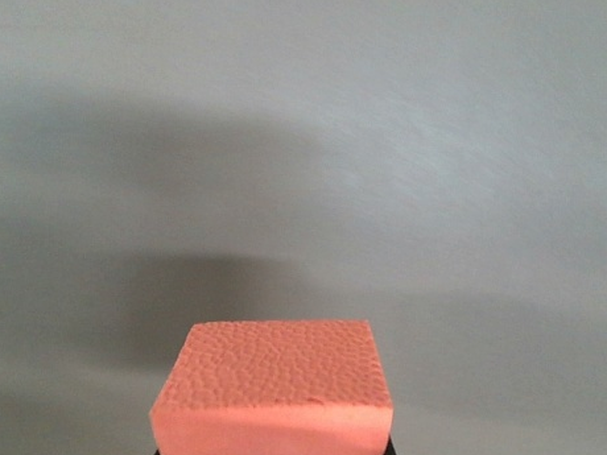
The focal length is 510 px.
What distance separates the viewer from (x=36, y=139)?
26.4cm

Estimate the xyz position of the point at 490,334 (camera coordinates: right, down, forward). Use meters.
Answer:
(0.107, 0.061, 0.287)

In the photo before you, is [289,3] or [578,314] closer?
[289,3]

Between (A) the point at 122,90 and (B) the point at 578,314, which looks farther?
(B) the point at 578,314

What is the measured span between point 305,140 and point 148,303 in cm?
12.3

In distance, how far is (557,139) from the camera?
0.883 feet

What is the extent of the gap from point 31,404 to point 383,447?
24.4 cm

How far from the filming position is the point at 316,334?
0.17 m

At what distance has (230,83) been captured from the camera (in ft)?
0.86

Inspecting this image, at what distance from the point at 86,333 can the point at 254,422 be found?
0.609ft

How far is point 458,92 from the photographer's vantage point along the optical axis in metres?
0.26

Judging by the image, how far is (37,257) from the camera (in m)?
0.28

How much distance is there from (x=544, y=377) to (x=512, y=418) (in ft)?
0.10

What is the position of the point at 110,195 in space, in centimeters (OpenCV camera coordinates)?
(-10.1, -1.6, 27.0)

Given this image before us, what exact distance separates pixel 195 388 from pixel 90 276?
16.3cm

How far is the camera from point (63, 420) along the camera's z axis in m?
0.29

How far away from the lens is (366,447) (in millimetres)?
130

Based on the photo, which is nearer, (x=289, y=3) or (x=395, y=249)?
(x=289, y=3)

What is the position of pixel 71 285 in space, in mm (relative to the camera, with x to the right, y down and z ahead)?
(-126, 32, 277)

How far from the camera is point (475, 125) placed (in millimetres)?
267
